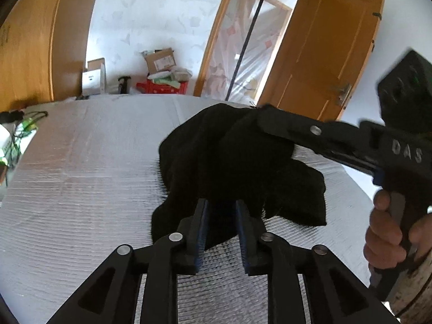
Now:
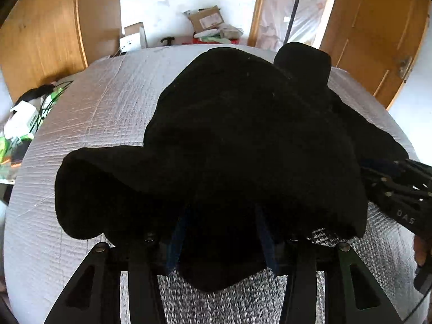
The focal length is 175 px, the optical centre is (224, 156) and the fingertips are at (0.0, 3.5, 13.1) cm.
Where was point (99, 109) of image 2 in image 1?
[72, 150]
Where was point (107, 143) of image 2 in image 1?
[82, 176]
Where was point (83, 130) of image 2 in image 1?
[62, 166]
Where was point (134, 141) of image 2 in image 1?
[101, 176]
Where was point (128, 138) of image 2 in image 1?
[96, 174]
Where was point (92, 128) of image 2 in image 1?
[69, 165]
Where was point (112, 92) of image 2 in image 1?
[81, 136]
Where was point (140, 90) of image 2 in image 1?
[102, 137]
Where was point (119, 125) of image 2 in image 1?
[89, 165]
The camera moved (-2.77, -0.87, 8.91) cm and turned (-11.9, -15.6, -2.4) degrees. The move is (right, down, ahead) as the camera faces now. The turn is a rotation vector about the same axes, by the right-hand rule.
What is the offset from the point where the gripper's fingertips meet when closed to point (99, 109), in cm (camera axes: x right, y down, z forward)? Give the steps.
Match in image 1: (72, 150)
Lens distortion: too large to triangulate
Estimated depth ≈ 18.3 cm
Right of the camera ≈ -16.7 cm
Down from the camera ≈ -6.3 cm
Offset = (right, down, depth) − fingertips = (-16.7, -6.3, 18.3) − (0.0, 3.5, 13.1) = (-16.7, -9.8, 5.2) cm
Between the fingers? no
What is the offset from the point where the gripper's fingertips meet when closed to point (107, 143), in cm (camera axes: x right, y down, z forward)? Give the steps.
Match in image 1: (82, 176)
Lens distortion: too large to triangulate
Estimated depth ≈ 15.3 cm
Right of the camera ≈ -12.2 cm
Down from the camera ≈ -1.4 cm
Offset = (right, down, depth) − fingertips = (-12.2, -1.4, 15.3) − (0.0, 3.5, 13.1) = (-12.2, -4.9, 2.2) cm
Between the fingers? no
